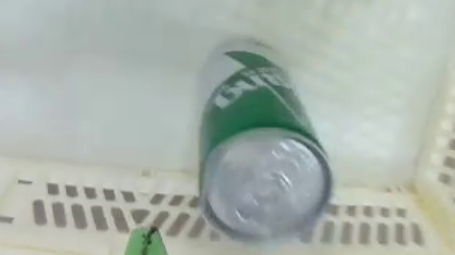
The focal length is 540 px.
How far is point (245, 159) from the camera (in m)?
0.197
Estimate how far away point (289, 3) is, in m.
0.309
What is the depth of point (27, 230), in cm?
25.4
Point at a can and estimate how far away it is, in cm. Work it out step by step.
Position in the image: (263, 164)
Edges: (200, 140), (317, 140)
Apparent size = 317 - 200 = 117 px
Real size ≈ 4.7 cm
Distance from the camera = focal length · real size / apparent size = 540 · 4.7 / 117 = 21.7 cm
